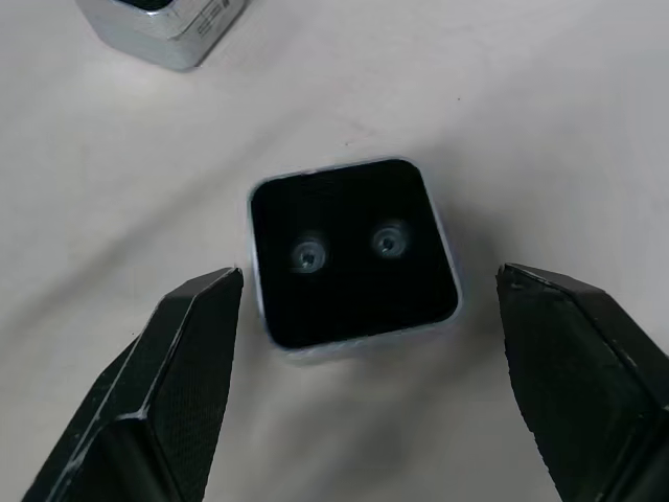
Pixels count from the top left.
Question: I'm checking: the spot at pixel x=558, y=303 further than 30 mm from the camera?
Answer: yes

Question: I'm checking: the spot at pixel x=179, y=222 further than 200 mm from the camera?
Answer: no

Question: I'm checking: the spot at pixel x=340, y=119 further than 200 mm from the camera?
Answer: no

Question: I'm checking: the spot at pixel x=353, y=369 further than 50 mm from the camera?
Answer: yes

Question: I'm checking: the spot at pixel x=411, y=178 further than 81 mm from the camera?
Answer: yes

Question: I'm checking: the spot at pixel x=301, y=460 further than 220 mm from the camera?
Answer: no

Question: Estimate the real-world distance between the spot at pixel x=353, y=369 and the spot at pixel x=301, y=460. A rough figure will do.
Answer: about 25 mm

